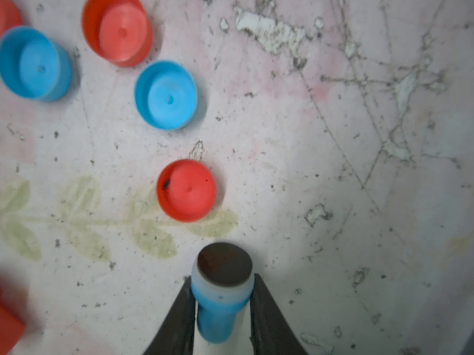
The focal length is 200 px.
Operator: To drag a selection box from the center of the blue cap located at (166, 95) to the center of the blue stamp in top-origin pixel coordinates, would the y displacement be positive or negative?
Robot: positive
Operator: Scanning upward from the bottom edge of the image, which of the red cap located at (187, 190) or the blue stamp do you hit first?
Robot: the blue stamp
